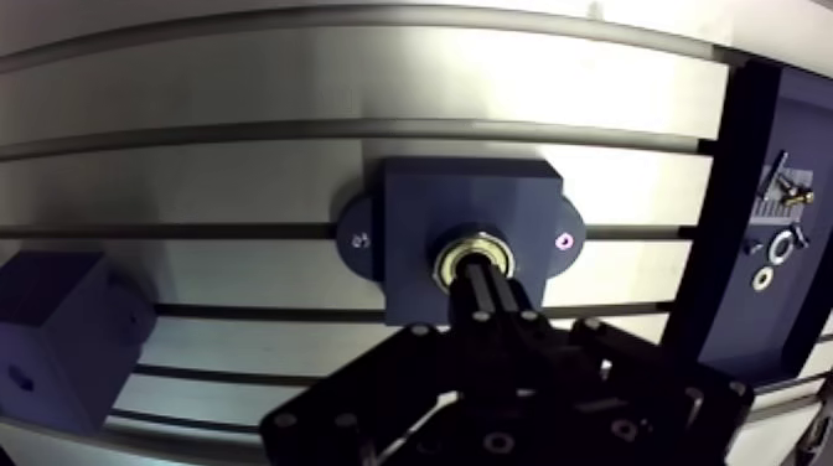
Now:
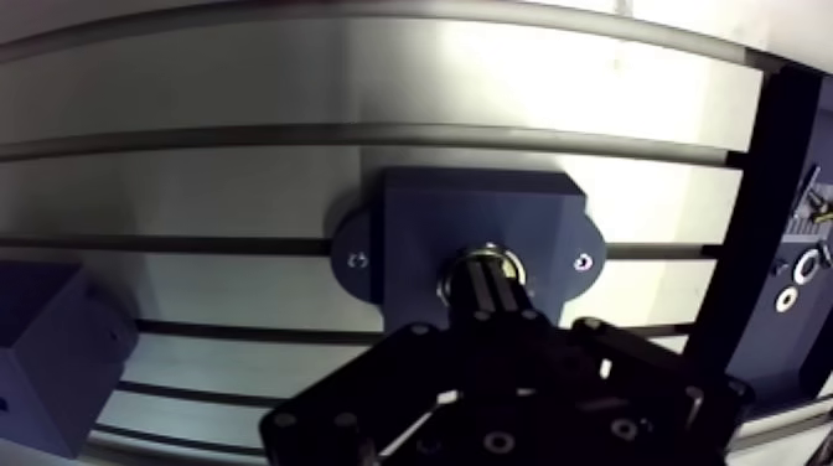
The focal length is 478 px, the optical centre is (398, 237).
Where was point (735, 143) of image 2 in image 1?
[704, 131]
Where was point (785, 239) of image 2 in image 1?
[754, 221]
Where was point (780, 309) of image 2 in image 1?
[756, 288]
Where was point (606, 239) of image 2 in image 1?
[585, 221]
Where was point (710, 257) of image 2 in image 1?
[686, 238]
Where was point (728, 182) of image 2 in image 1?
[699, 168]
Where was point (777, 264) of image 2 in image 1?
[751, 244]
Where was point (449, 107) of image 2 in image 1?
[441, 103]
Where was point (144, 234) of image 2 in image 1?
[164, 223]
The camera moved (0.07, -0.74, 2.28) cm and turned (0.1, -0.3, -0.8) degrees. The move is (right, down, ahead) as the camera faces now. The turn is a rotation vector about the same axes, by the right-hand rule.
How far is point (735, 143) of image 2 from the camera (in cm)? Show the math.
Same point in image 1: (704, 131)
Lens distortion: too large to triangulate
Estimated depth ≈ 17.8 cm
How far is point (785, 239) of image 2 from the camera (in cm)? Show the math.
Same point in image 1: (754, 221)
Lens distortion: too large to triangulate
Estimated depth ≈ 19.5 cm
